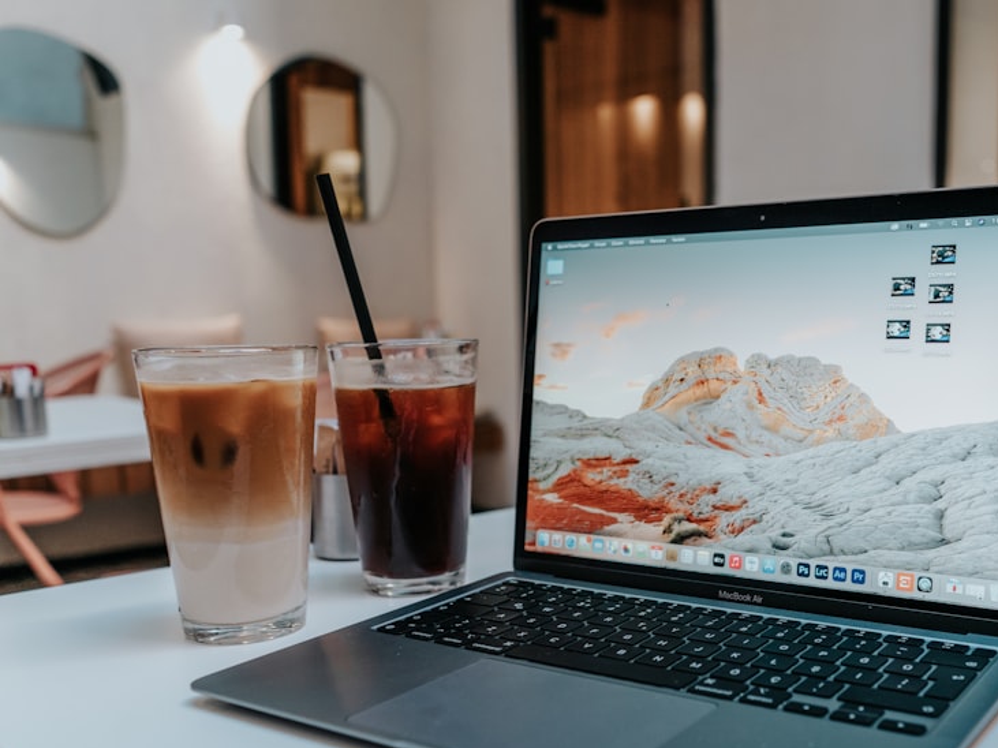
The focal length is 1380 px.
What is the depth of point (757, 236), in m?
0.626
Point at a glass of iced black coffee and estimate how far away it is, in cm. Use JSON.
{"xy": [407, 456], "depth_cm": 65.0}
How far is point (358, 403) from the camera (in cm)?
65.0
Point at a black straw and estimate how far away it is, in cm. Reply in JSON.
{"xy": [352, 285], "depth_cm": 66.1}
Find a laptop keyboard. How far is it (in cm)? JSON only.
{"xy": [711, 651], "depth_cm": 53.2}
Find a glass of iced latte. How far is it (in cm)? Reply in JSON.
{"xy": [234, 482], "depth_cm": 56.8}
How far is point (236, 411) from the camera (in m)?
0.567
